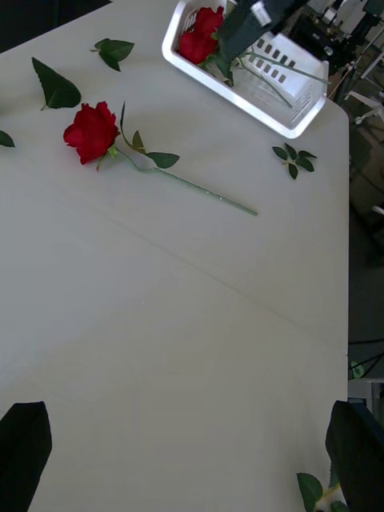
Not the length, the width: how wide is the red rose seen at (91, 134), in cm? No need to be exact. -> roughly 7 cm
How far from the camera would you say the red rose seen at (91, 134) is, in cm? No need to be exact. -> roughly 43 cm
